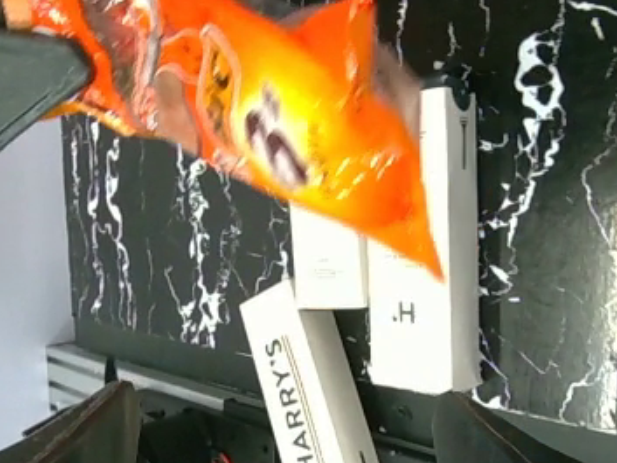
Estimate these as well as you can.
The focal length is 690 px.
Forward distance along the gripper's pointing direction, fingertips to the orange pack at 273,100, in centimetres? about 5.4 centimeters
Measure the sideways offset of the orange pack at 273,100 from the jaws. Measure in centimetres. 0.1 centimeters to the left
